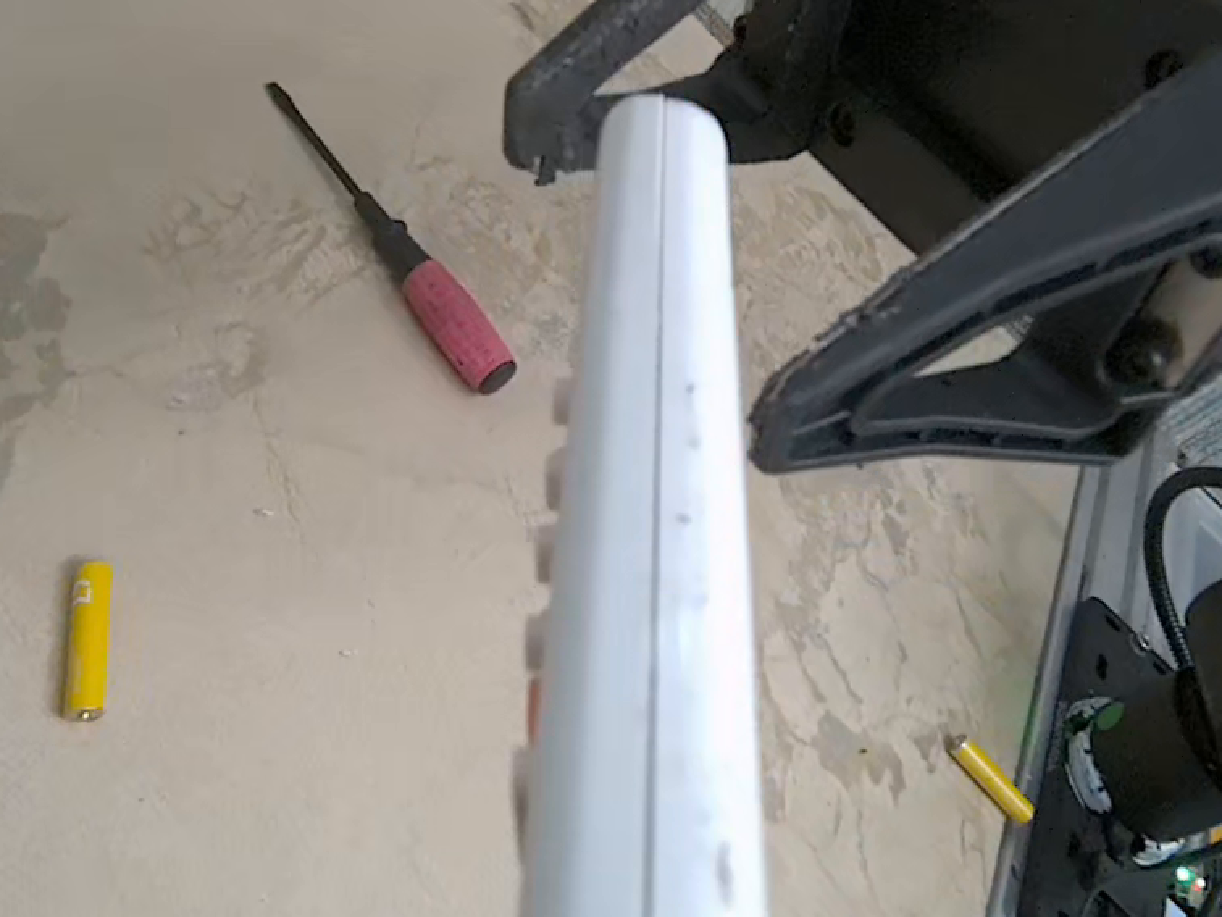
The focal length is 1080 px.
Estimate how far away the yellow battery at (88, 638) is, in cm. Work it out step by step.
Physical span ≈ 4.3 cm
Opposite edges: (83, 719), (93, 561)
Apparent span = √((93 - 83)² + (719 - 561)²) = 158 px
Distance = focal length · physical span / apparent span = 1080 · 4.3 / 158 = 29.4 cm
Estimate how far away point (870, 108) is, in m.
0.204
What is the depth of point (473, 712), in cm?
37.1
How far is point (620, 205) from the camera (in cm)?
11.7
